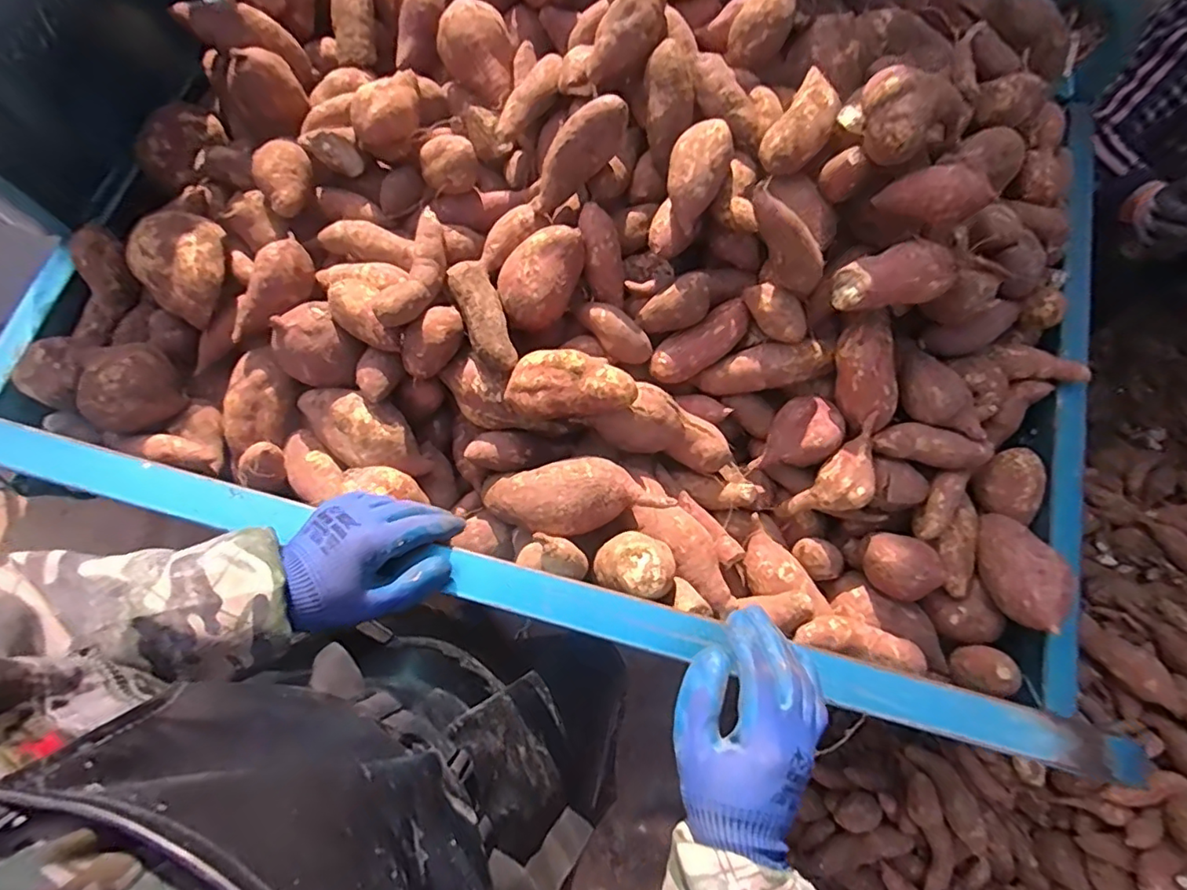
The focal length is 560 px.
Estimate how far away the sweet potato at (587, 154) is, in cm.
61.6
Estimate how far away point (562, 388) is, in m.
0.571
